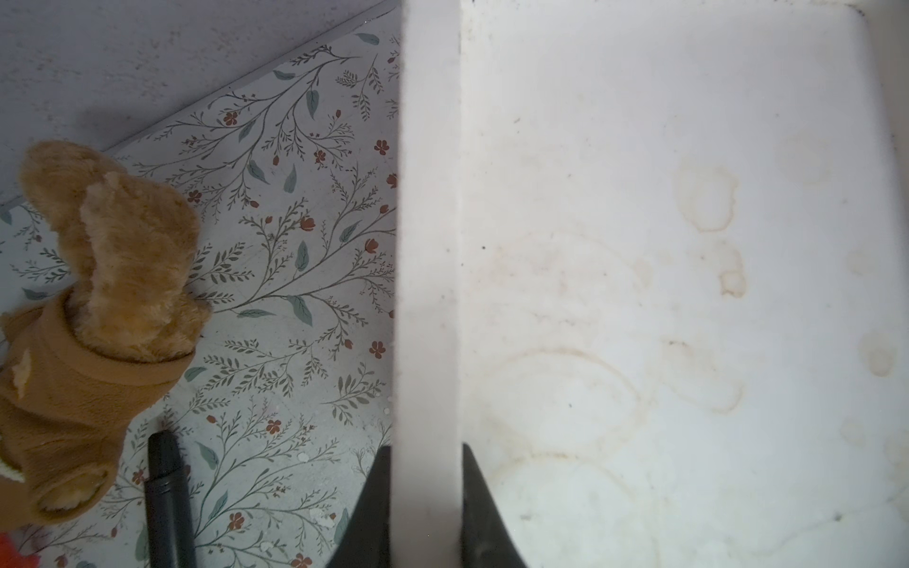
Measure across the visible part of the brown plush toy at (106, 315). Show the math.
True span: about 23.8 cm
Opposite edges: (82, 512), (124, 170)
Apparent span = sqrt((124 - 82)^2 + (512 - 170)^2) = 345 px
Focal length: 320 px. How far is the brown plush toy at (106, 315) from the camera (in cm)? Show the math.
Distance from the camera = focal length * true span / apparent span = 320 * 23.8 / 345 = 22.1 cm
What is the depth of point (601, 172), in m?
0.11
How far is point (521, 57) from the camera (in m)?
0.11
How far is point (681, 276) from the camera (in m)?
0.11
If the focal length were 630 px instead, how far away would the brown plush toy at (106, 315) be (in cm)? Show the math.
Distance from the camera = focal length * true span / apparent span = 630 * 23.8 / 345 = 43.5 cm
